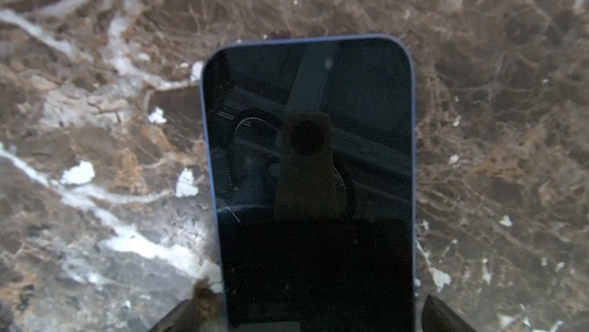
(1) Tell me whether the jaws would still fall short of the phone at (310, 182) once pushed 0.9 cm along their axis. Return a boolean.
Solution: True
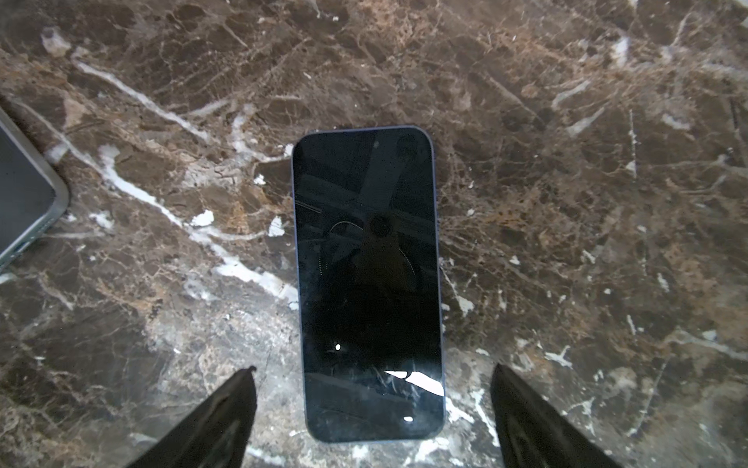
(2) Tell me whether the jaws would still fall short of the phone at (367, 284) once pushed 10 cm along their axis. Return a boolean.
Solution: False
